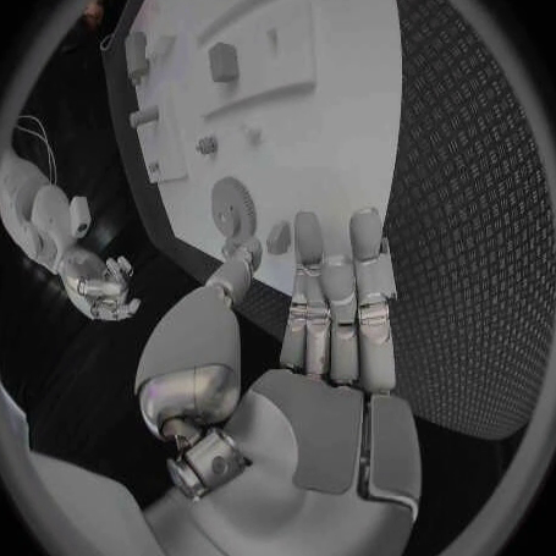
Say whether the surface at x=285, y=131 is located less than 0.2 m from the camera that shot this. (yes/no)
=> Yes.
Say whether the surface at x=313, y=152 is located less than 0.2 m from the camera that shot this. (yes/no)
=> Yes.
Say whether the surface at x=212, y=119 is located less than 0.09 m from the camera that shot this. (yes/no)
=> No.
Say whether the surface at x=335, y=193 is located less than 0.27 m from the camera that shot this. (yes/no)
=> Yes.
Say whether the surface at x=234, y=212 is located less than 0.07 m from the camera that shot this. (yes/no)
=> No.
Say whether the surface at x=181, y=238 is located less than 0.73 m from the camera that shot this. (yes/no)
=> Yes.
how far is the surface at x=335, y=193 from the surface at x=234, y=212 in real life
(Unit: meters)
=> 0.105
